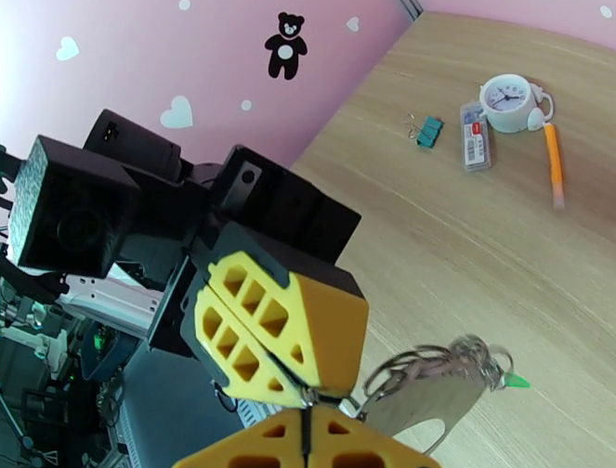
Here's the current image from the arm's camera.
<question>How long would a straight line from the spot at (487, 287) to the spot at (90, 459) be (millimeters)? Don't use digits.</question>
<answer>two thousand eight hundred sixty-one millimetres</answer>
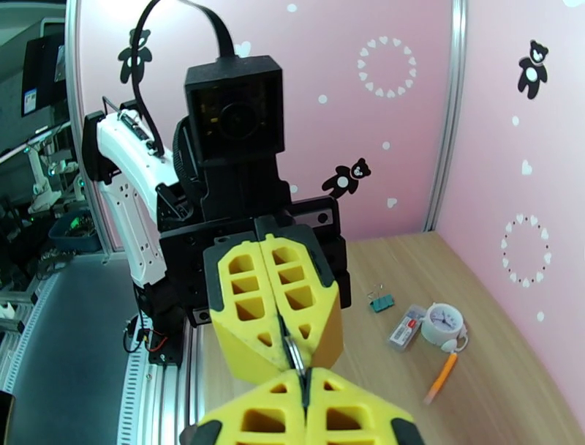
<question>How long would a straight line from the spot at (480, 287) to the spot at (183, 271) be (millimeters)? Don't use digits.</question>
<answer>seven hundred seventy-nine millimetres</answer>
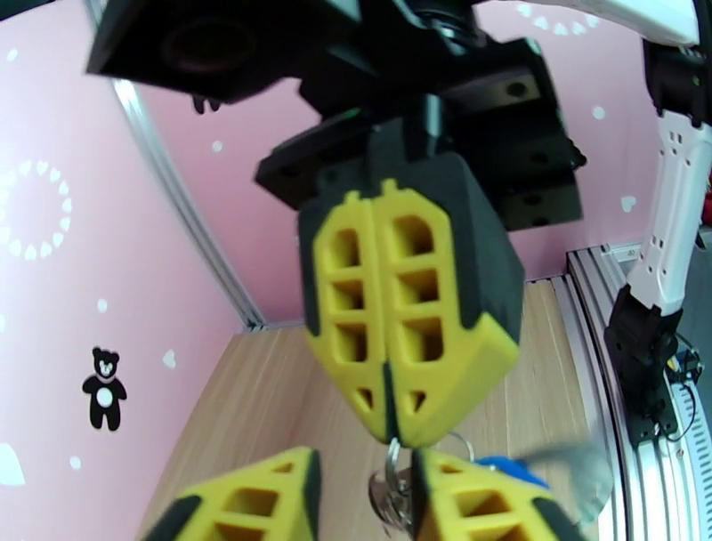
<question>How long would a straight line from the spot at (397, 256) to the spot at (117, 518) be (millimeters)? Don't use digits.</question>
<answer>six hundred ninety-two millimetres</answer>
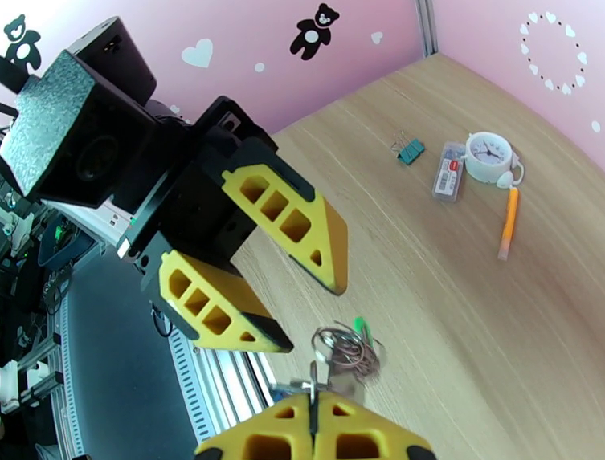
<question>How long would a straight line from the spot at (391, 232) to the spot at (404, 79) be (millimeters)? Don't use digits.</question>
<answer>four hundred thirty-two millimetres</answer>
